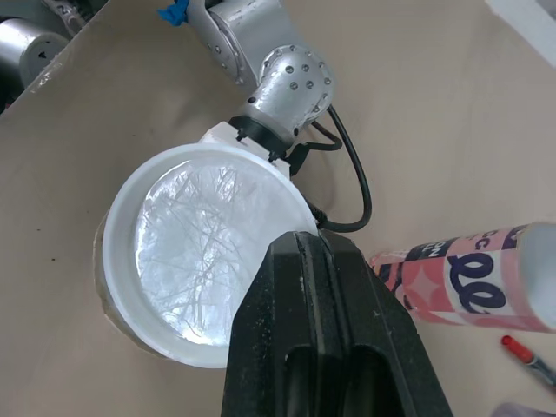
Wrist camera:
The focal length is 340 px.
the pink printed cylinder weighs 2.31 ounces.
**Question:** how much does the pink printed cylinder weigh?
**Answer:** it weighs 2.31 ounces.

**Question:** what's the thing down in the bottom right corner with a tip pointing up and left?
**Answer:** it looks like a marker pen.

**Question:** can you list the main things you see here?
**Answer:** robot arm, round white lid-like object, black gripper, printed cylinder, marker, black cable

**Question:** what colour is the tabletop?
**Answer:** it's a tan, brownish beige.

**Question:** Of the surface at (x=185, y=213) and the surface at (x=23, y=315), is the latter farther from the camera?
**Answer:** yep

